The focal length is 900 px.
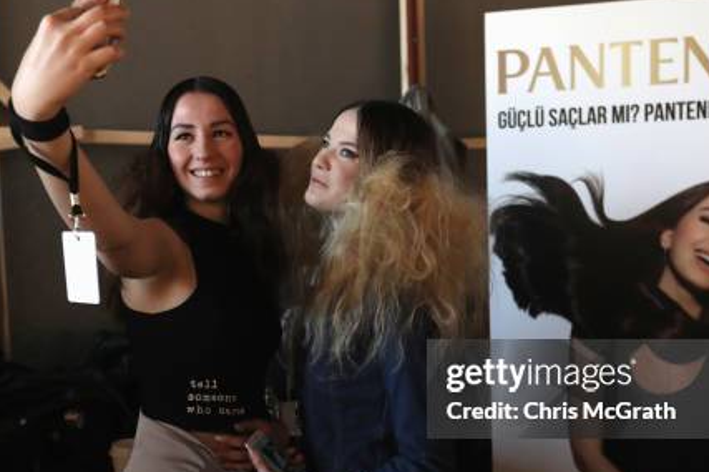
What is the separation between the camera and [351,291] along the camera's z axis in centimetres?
151

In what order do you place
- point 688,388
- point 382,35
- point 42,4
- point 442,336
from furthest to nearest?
point 382,35, point 42,4, point 688,388, point 442,336

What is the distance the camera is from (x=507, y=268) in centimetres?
195

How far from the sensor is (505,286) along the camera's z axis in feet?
6.40

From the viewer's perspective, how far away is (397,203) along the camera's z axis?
1532 millimetres

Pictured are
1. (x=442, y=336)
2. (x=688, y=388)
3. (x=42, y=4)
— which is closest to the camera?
(x=442, y=336)

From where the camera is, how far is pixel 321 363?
1.53 m

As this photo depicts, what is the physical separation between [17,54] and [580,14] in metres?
1.52

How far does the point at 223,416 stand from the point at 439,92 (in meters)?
1.97

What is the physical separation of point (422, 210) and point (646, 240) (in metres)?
0.58

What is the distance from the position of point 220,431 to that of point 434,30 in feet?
6.73

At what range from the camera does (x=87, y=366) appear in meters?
2.41

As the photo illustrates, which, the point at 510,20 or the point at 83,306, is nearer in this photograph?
the point at 510,20

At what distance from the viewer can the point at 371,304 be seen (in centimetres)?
150

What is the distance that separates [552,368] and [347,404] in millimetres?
604

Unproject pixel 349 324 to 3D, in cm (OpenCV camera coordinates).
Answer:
(-1, 15, 149)

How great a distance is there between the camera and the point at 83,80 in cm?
109

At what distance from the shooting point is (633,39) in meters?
1.86

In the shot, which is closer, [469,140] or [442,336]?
[442,336]

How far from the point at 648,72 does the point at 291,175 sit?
77 cm

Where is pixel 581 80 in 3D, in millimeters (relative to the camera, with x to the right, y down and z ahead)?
(473, -322, 1891)

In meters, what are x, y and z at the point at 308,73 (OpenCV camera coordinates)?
(-0.16, -0.55, 3.06)

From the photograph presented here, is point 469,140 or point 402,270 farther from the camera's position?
point 469,140
